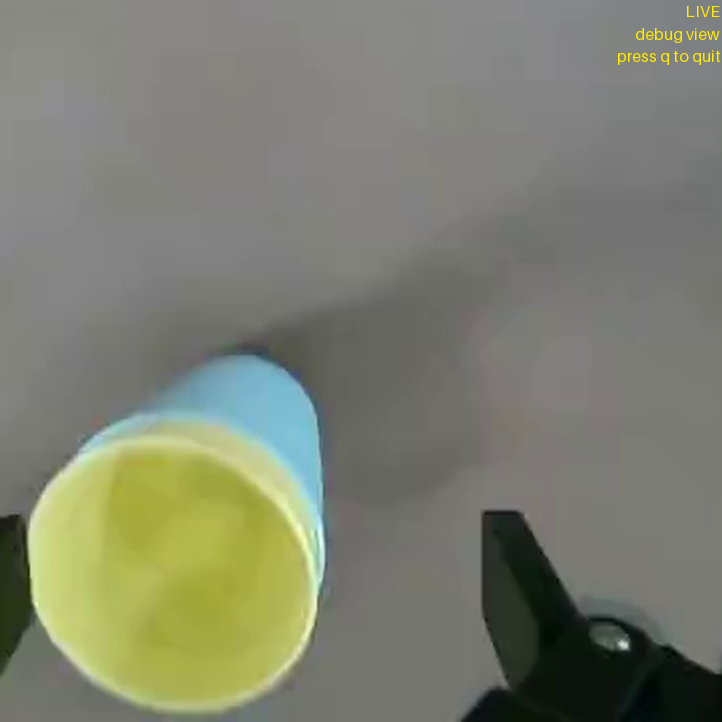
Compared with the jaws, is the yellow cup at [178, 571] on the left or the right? left
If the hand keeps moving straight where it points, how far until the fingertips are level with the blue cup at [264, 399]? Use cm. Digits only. 8.3
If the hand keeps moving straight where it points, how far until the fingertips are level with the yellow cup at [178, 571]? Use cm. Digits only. 5.3
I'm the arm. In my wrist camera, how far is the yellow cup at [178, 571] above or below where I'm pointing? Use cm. 4.1 down
